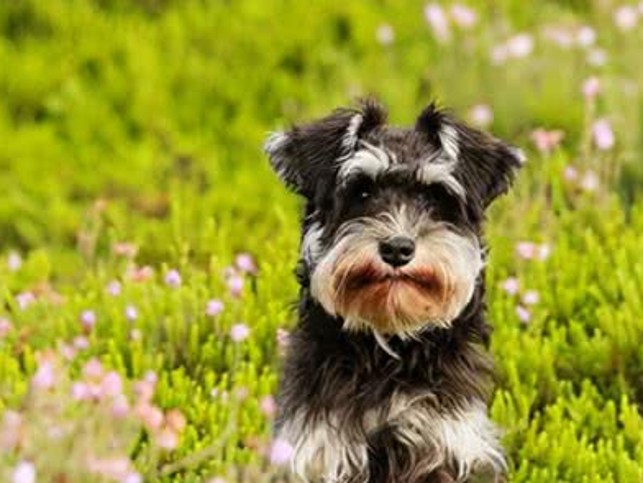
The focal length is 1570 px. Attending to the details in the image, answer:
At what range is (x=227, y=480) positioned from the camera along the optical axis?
4446mm

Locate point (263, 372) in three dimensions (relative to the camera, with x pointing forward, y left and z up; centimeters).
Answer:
(691, 25, -57)

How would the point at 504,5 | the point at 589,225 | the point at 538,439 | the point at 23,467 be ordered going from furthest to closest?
the point at 504,5 → the point at 589,225 → the point at 538,439 → the point at 23,467

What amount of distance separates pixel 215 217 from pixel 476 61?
220 centimetres

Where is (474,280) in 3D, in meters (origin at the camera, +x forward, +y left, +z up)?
(5.35, -0.52, -0.13)

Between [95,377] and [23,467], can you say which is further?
[95,377]

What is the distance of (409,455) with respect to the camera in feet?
17.9

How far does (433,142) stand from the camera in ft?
18.0

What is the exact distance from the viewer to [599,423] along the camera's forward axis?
21.4 ft

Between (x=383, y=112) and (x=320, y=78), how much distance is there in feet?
18.5

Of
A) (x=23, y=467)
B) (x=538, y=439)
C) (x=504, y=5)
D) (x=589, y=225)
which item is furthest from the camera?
(x=504, y=5)

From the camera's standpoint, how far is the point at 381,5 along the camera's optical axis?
11810 mm

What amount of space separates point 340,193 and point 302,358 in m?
0.63

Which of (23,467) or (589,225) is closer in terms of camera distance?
(23,467)

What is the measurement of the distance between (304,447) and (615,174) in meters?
3.30

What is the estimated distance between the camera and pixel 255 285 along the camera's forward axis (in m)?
7.99

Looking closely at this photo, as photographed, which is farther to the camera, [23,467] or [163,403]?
[163,403]

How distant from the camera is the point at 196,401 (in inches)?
254

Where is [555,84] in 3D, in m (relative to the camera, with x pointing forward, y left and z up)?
(10.02, -1.50, 1.00)

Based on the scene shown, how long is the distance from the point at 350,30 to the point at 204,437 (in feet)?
18.7

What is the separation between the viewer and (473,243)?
17.7ft

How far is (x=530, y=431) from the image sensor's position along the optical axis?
632 centimetres

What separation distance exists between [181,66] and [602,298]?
186 inches
